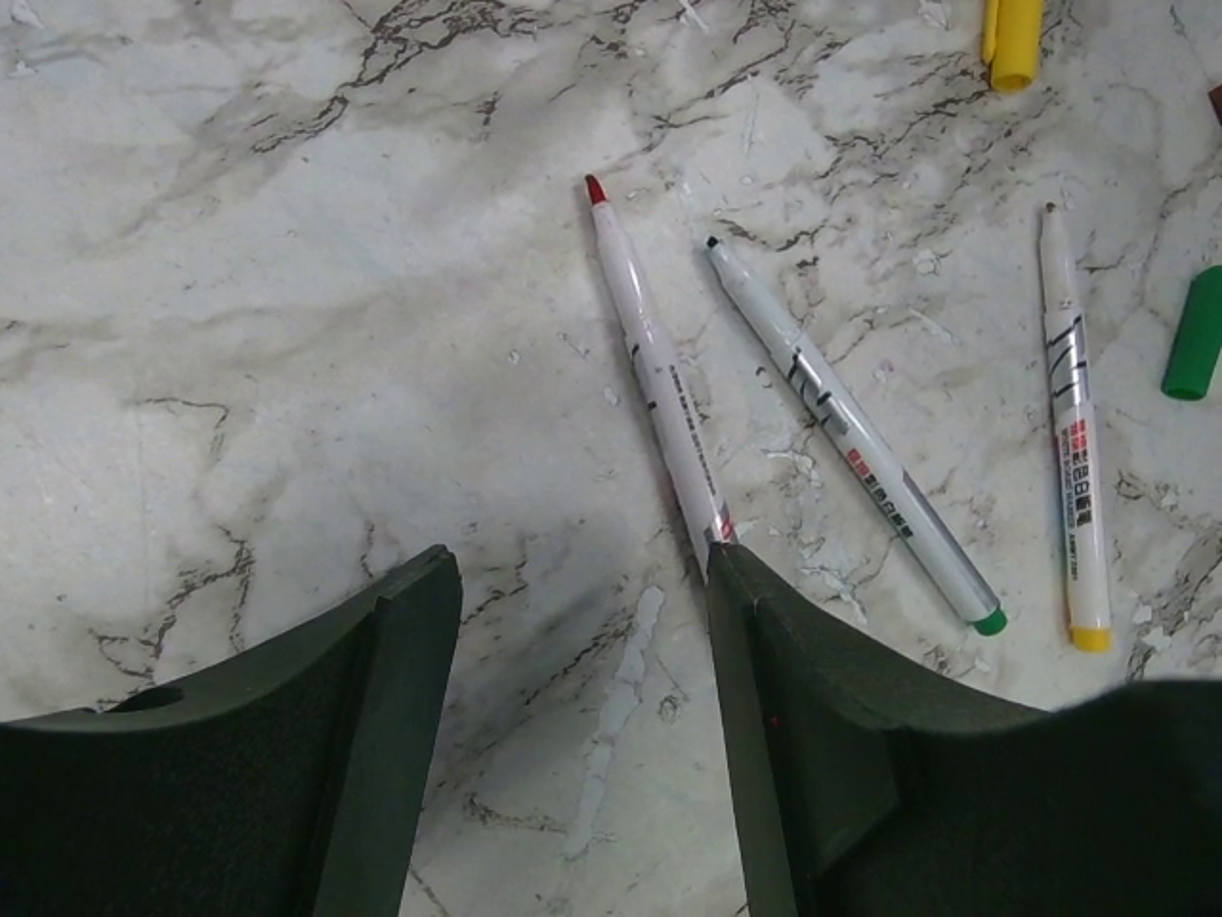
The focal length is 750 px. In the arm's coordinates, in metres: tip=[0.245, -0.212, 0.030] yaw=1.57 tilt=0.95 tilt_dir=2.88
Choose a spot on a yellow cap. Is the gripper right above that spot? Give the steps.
Yellow cap: at (1089, 639)
Spot straight below the gripper: (555, 553)
Gap right in the image ≈ 0.159 m
Gap up in the image ≈ -0.029 m
Image right, in the arm's axes = (cos(yaw), sin(yaw)) = (cos(1.57), sin(1.57)) = (0.001, 1.000)
Image up, in the arm's axes = (-sin(yaw), cos(yaw)) = (-1.000, 0.001)
Move = gap right × image right + gap up × image up = 0.159 × (0.001, 1.000) + (-0.029) × (-1.000, 0.001) = (0.029, 0.159) m
Goal = tip + move = (0.245, -0.212) + (0.029, 0.159) = (0.274, -0.053) m
Distance to move = √(0.029² + 0.159²) = 0.162 m
Lined up (within 0.02 m)? 0.162 ≥ 0.02, so no
